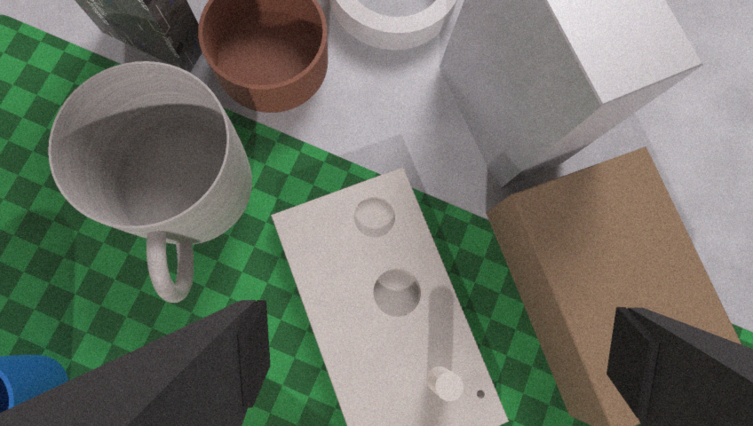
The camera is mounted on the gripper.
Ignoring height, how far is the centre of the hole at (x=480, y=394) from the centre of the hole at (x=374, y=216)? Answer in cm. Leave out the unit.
13
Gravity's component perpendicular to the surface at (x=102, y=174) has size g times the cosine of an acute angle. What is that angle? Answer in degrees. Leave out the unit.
87
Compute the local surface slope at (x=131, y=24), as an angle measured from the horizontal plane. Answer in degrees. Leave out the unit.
90
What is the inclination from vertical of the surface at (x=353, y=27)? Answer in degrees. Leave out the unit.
0
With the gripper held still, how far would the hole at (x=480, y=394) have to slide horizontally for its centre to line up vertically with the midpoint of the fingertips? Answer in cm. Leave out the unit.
8
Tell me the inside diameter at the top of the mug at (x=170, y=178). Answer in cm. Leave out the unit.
9
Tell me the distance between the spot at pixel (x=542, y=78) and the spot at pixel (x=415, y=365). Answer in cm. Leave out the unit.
19
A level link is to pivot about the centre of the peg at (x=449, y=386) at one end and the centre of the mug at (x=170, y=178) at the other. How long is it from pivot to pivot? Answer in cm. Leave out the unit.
22
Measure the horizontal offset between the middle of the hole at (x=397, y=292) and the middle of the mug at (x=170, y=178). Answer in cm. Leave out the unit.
17
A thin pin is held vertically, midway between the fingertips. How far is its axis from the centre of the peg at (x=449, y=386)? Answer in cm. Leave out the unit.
5
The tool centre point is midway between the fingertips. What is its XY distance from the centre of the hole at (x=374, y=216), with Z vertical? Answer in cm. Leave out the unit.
7
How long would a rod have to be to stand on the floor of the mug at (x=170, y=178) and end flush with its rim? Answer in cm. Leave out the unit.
8
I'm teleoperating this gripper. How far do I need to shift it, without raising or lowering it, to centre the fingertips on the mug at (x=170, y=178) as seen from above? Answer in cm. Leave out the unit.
16
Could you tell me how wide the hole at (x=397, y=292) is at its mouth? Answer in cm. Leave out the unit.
3
